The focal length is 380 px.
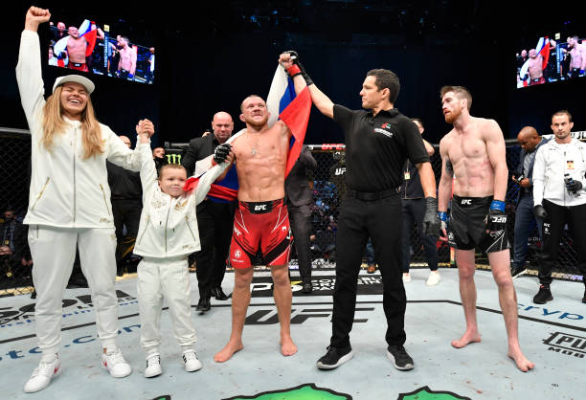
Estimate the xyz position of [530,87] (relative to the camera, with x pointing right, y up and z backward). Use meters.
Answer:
(6.03, 2.85, -9.59)

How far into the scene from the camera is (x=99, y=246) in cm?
222

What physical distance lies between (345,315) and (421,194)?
252cm

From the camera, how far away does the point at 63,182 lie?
215cm

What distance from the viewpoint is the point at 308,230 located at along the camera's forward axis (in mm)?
4129

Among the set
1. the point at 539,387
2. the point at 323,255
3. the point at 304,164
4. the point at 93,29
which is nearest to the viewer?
the point at 539,387

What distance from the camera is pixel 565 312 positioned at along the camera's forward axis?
3.32 m

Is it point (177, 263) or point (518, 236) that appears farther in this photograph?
point (518, 236)

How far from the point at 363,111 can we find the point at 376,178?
486mm

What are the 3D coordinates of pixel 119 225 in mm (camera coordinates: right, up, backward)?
(-2165, -316, -4715)

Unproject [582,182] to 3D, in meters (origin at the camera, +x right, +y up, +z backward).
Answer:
(2.77, 0.17, -3.62)

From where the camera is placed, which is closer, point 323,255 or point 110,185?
point 110,185

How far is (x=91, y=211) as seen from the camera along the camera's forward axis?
2.21 meters

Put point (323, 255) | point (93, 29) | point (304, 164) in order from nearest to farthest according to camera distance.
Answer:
point (304, 164) → point (323, 255) → point (93, 29)

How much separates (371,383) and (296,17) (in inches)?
354

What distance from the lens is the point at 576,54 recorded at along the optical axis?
27.8 feet

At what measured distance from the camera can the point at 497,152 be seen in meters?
2.43

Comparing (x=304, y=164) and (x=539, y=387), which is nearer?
(x=539, y=387)

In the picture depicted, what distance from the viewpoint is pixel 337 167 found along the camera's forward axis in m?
5.12

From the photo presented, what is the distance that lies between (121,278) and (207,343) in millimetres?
2518

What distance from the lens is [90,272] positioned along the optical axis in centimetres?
224

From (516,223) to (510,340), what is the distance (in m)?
2.70

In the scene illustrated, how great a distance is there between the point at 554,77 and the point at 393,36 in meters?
3.92
